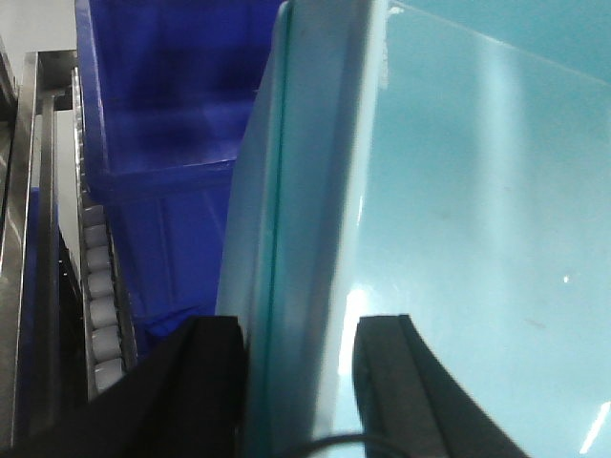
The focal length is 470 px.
i need the depth for the spot at pixel (492, 285)
20.5 centimeters

i need the depth for the spot at pixel (485, 136)
22.0 centimeters

i need the depth for the bin located at (458, 219)
20.4 centimeters

i need the depth for the spot at pixel (550, 106)
23.7 centimeters

i need the depth for the spot at pixel (386, 365)
8.6 centimeters

i need the depth for the spot at pixel (263, 400)
10.7 centimeters

